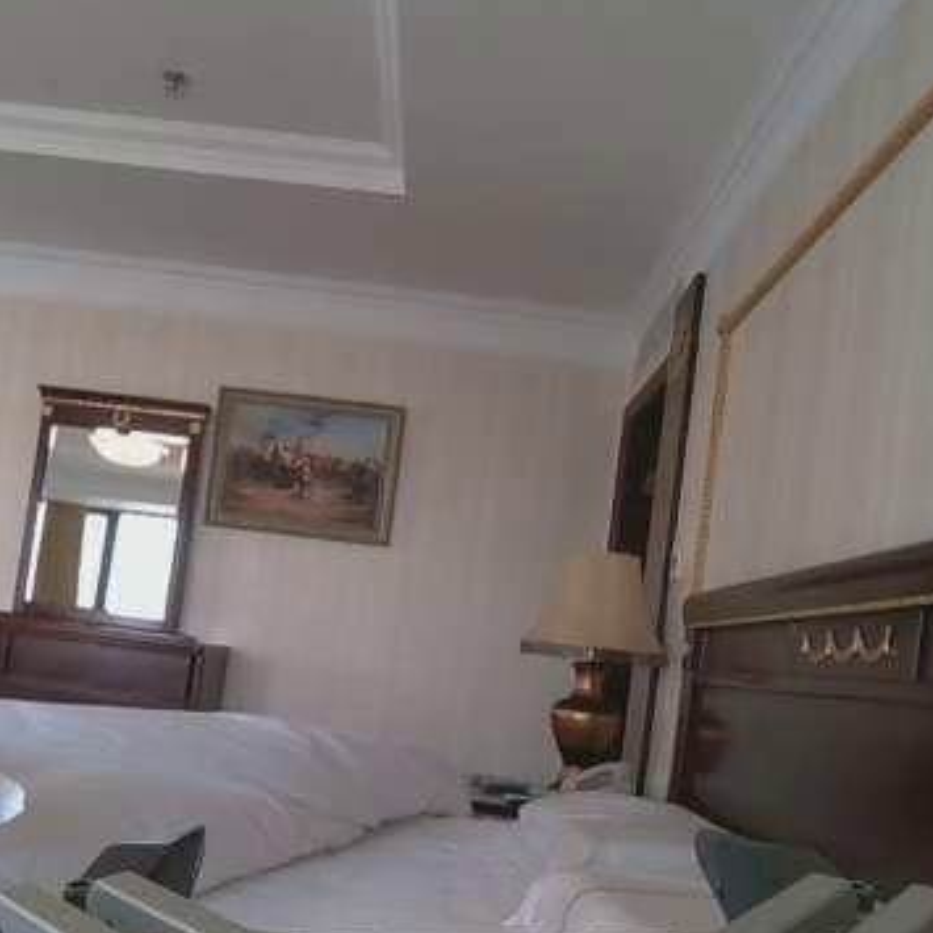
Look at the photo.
- Looking at the picture, what's the actual width of the framed painting?
- approx. 76 cm
